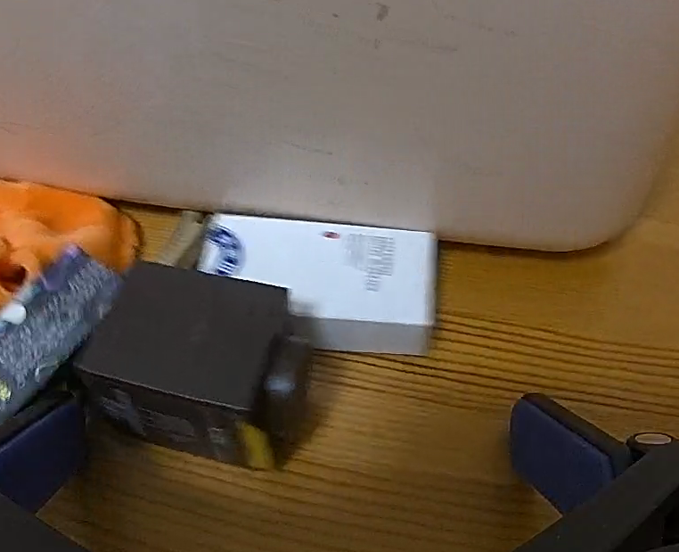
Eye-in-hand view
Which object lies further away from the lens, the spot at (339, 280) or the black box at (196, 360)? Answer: the spot at (339, 280)
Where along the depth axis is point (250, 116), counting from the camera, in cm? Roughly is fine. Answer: 16 cm
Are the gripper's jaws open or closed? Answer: Wide open.
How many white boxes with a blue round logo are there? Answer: There is one white box with a blue round logo.
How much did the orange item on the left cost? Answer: I can't tell its price from the photo.
